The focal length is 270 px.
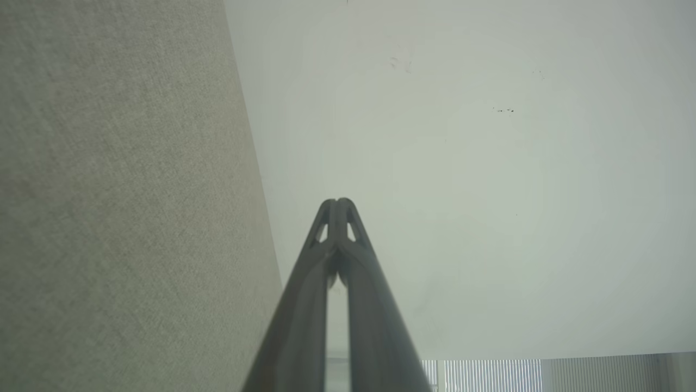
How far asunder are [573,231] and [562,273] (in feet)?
0.587

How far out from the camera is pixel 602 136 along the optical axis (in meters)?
0.606

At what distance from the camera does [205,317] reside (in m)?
0.254

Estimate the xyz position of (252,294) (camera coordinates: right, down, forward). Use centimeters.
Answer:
(-13.1, 15.0, 37.4)

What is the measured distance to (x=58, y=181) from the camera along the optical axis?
0.409 feet

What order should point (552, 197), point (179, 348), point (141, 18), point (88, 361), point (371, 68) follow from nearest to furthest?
1. point (88, 361)
2. point (141, 18)
3. point (179, 348)
4. point (371, 68)
5. point (552, 197)

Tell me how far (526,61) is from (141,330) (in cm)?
70.2

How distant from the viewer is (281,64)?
52.4 centimetres

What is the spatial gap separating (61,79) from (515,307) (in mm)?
1163

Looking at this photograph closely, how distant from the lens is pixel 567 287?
0.854 metres

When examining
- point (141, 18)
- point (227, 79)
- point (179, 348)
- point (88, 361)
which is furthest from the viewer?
point (227, 79)

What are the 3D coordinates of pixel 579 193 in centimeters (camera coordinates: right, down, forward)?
(63.7, 1.6, 70.1)

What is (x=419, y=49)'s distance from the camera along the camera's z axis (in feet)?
1.683

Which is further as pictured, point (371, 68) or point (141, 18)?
point (371, 68)

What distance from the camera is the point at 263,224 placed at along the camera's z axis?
43.4 centimetres

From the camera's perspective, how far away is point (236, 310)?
324 millimetres

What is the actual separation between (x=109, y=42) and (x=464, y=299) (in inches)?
42.70

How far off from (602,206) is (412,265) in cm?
56.6

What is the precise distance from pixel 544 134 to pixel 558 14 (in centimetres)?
25.1

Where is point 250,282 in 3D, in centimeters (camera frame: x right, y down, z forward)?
(-13.2, 13.2, 37.0)

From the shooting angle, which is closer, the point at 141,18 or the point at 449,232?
the point at 141,18

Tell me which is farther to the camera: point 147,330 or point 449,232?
point 449,232

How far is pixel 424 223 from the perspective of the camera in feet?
2.503
